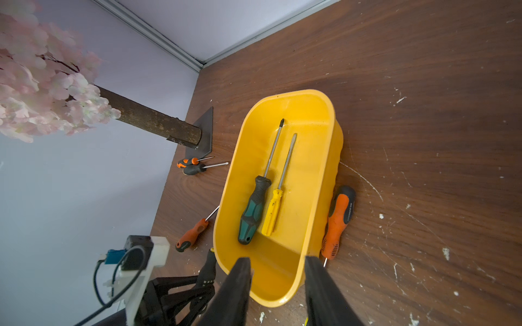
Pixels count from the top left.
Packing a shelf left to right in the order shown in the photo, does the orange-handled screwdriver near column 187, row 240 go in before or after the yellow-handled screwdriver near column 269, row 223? Before
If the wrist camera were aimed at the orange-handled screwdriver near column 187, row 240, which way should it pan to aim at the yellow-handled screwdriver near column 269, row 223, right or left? Right
